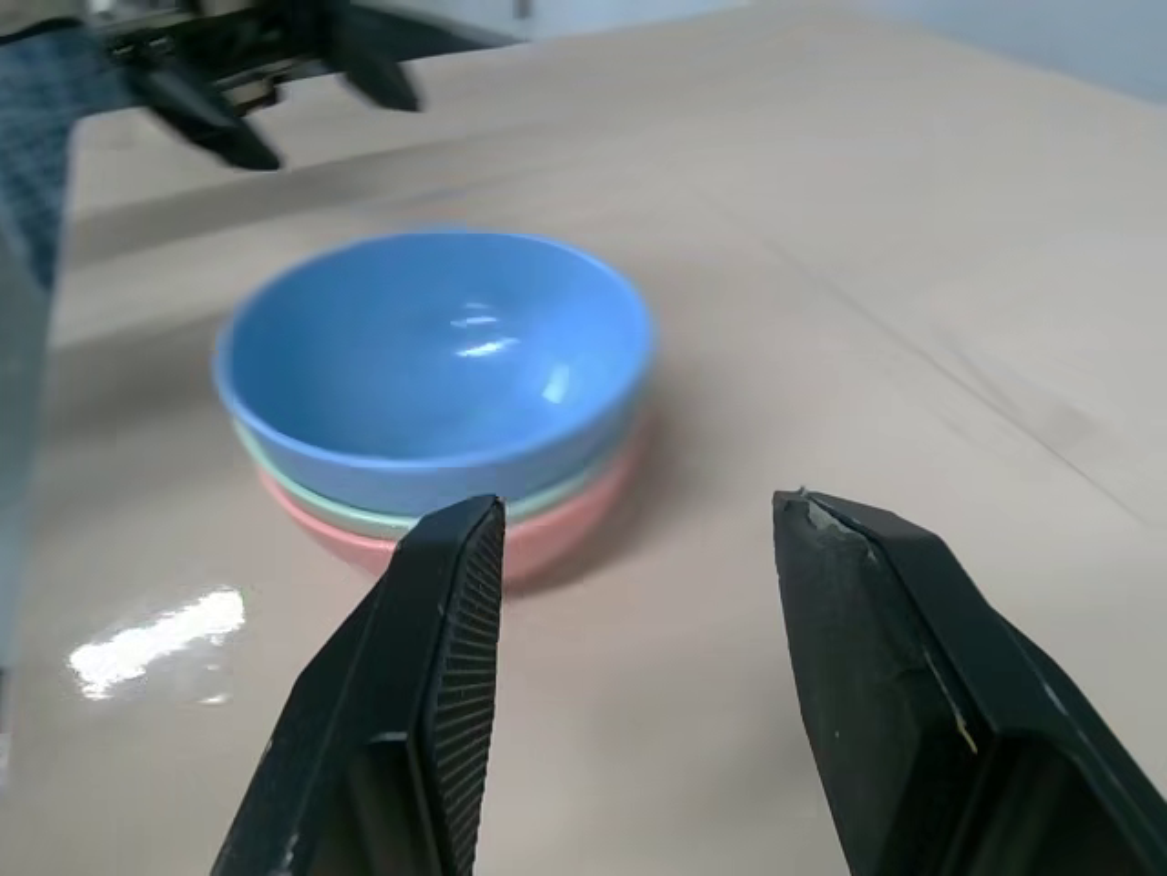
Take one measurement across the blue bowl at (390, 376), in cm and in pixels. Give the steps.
True size ≈ 12.8 cm
Edges: (224, 404), (651, 334)
Apparent size = √((651 − 224)² + (404 − 334)²) = 433 px
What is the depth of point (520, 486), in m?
0.197
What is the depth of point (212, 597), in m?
0.259
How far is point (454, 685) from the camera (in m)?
0.067
